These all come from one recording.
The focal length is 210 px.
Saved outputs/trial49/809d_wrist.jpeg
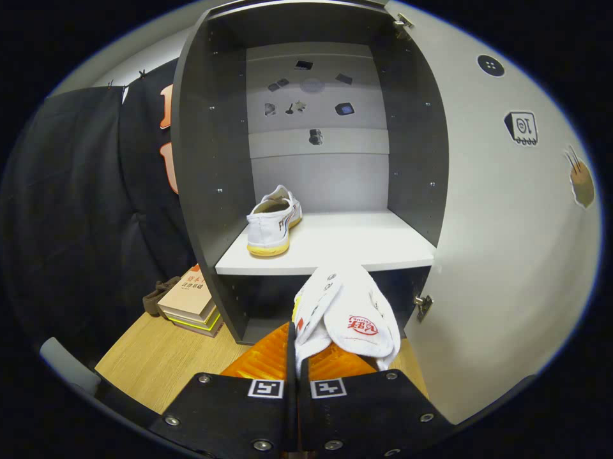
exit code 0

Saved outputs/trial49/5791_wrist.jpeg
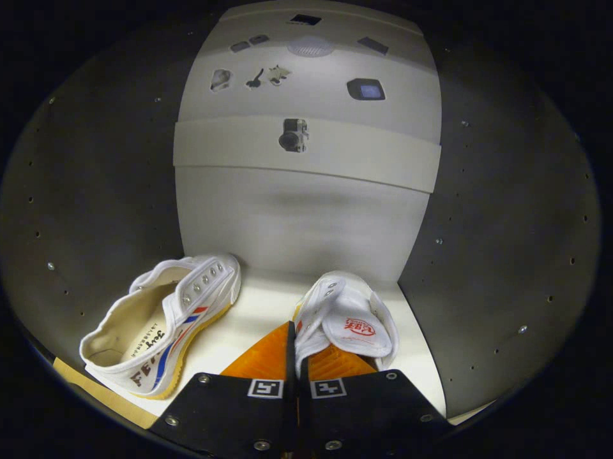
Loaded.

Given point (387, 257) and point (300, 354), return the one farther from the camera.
point (387, 257)
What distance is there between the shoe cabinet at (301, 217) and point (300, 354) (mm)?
200
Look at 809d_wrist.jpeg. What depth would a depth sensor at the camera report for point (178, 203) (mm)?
851
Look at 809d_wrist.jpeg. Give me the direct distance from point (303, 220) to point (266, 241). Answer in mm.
194
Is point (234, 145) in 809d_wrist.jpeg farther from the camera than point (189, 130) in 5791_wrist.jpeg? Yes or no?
Yes.
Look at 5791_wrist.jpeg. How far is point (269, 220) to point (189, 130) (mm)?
189
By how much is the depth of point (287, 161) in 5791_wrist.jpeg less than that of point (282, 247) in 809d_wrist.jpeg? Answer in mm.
73
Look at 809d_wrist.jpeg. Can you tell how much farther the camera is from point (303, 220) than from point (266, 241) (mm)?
181
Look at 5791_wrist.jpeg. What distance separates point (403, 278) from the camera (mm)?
280
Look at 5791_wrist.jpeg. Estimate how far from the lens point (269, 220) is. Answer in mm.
274
